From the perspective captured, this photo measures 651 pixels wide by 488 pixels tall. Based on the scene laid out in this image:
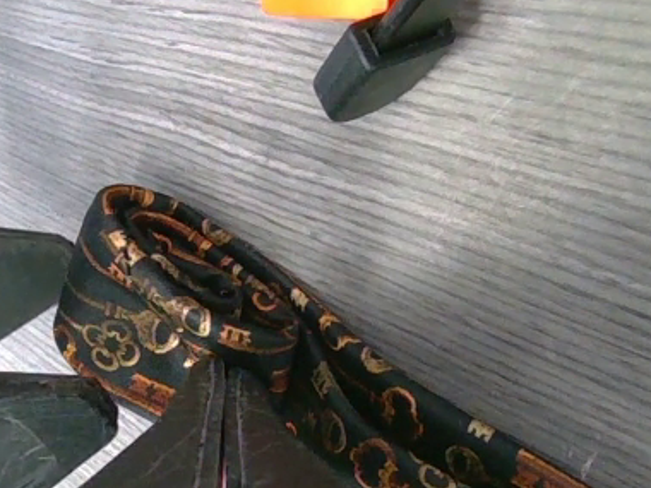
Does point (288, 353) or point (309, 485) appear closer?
point (309, 485)

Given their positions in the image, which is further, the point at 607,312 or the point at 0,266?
the point at 0,266

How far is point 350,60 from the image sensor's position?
0.343 feet

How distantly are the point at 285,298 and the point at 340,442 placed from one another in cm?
3.2

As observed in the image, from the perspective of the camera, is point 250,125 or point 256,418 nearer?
point 256,418

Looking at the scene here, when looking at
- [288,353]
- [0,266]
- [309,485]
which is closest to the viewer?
[309,485]

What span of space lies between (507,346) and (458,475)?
0.02m

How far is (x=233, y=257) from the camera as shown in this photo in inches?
5.93

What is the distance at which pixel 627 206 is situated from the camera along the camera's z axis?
0.350 ft

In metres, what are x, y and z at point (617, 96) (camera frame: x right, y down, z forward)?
(0.038, -0.019, 0.104)

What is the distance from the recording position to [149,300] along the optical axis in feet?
0.44

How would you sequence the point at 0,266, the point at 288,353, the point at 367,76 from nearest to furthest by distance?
1. the point at 367,76
2. the point at 288,353
3. the point at 0,266

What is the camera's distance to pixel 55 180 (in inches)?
7.60

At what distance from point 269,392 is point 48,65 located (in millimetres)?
106

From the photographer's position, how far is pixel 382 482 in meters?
0.12

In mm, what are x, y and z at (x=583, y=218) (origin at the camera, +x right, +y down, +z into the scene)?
(36, -3, 111)

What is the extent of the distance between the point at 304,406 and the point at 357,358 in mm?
13

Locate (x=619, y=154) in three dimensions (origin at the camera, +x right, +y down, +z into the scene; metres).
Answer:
(0.039, -0.012, 0.106)

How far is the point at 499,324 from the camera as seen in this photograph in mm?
122

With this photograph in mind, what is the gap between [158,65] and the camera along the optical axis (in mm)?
158

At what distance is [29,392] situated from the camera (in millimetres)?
119
